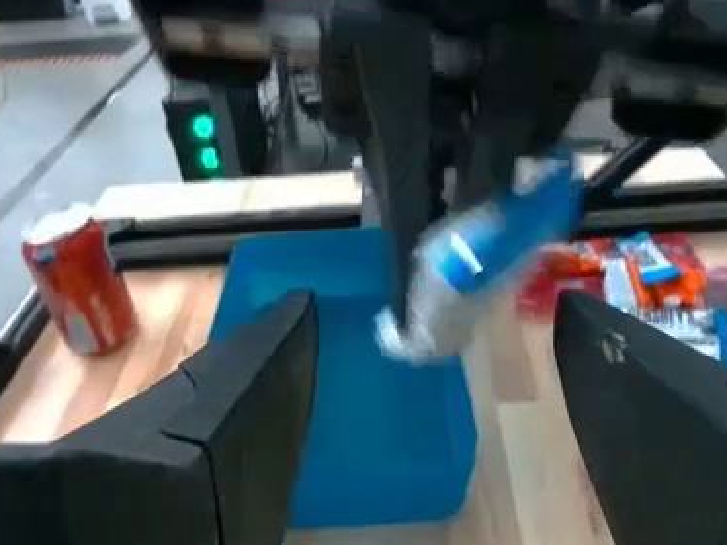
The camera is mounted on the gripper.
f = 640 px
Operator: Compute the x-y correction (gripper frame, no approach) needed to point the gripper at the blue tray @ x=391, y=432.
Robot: 0.6 cm to the left, then 25.7 cm down
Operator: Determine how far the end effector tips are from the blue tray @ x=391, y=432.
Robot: 38.5 cm
